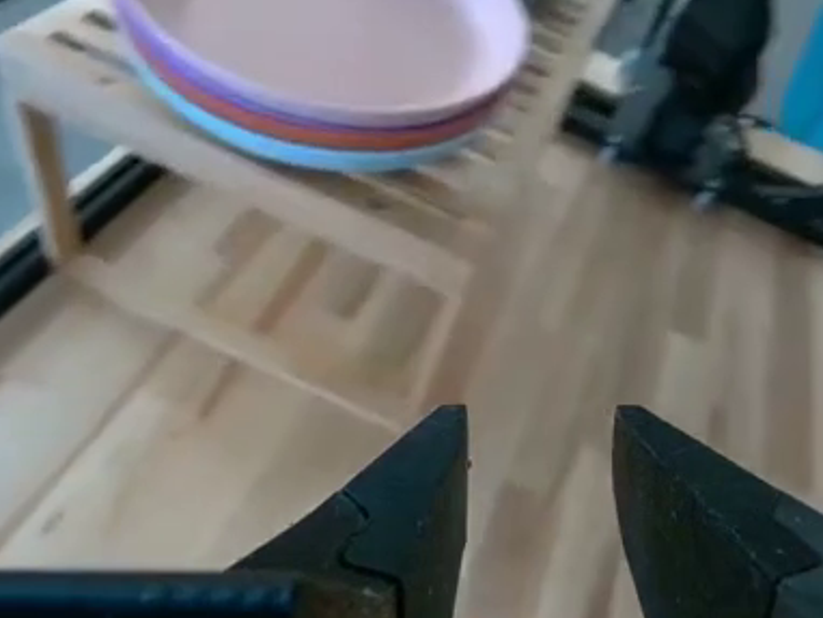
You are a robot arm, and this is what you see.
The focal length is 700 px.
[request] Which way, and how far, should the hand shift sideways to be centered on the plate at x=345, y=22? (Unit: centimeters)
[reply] 8.5 centimeters left.
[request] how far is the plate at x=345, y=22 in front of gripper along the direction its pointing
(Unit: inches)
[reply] 11.7 inches.
